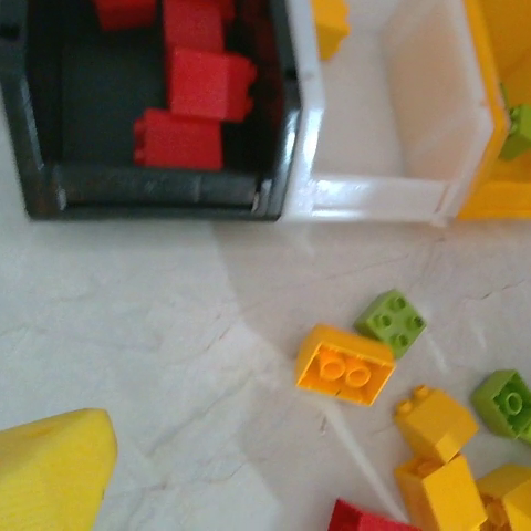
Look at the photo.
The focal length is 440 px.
Operator: If objects are stored in an array ordered by image column, with index 0 at the left, which gets the last index: the red lego located at 170,141 or the lime green lego located at 392,321?
Robot: The lime green lego.
Operator: If the red lego located at 170,141 is the target, is a rightward correction in the camera view the wrong move?
Robot: Yes.
Operator: To set a sponge in the same half of the image as the lime green lego located at 392,321, should the robot put it in the left or right half?
Robot: Right.
